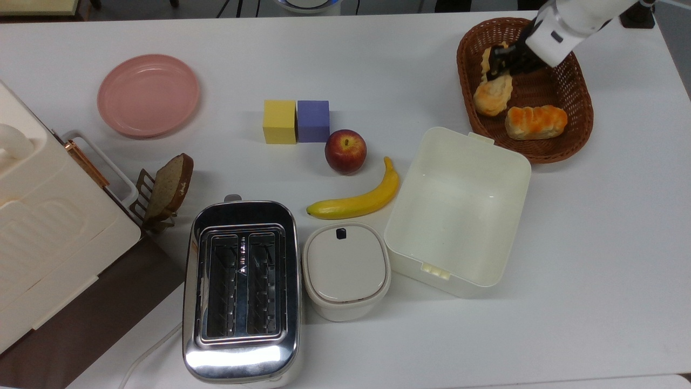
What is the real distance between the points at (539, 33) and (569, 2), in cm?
5.8
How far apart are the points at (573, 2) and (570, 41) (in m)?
0.059
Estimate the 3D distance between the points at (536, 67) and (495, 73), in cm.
7.5
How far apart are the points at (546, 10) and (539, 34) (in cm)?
5.0
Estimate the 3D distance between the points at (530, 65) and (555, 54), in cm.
14.6
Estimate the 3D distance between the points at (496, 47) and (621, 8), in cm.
21.3
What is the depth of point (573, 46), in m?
0.753
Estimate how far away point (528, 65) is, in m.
0.891
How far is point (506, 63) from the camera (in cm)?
89.9
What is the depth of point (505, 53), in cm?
86.4
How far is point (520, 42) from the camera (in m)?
0.837
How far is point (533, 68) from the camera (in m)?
0.919
